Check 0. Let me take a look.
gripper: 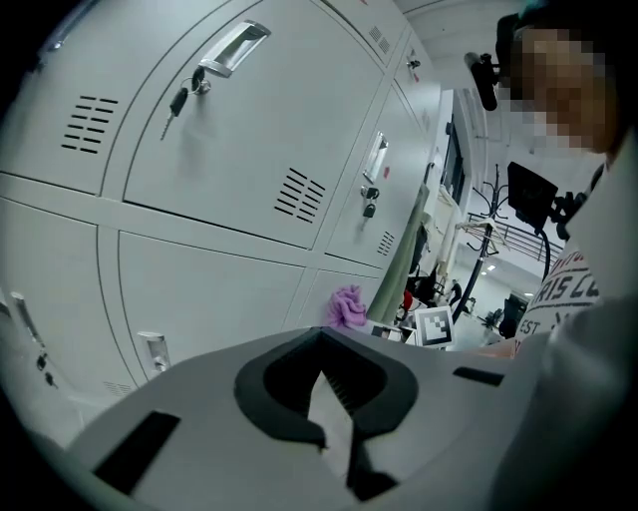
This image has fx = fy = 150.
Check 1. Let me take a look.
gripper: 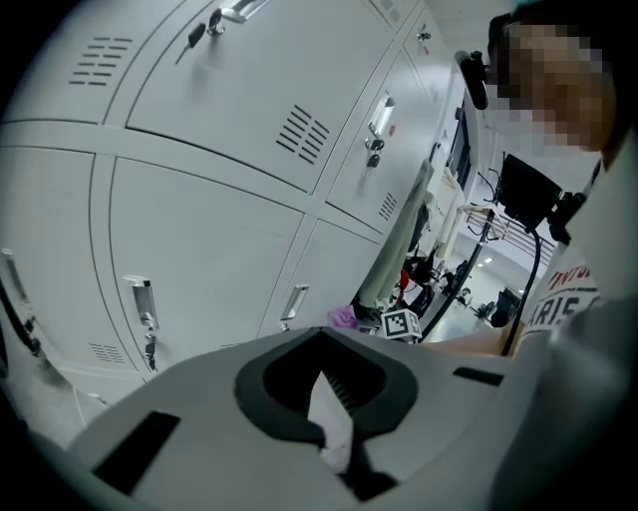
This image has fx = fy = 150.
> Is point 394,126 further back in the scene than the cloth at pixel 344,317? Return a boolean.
false
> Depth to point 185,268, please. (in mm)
about 166 mm
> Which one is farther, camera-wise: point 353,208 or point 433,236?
point 433,236
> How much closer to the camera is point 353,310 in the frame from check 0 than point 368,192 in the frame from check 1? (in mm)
52 mm
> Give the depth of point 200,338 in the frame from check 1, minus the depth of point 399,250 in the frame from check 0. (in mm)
-627 mm
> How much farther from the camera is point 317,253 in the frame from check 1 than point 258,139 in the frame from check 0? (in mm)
161 mm
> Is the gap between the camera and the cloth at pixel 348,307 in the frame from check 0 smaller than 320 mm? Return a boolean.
true
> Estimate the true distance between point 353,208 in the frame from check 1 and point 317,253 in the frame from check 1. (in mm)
about 120 mm
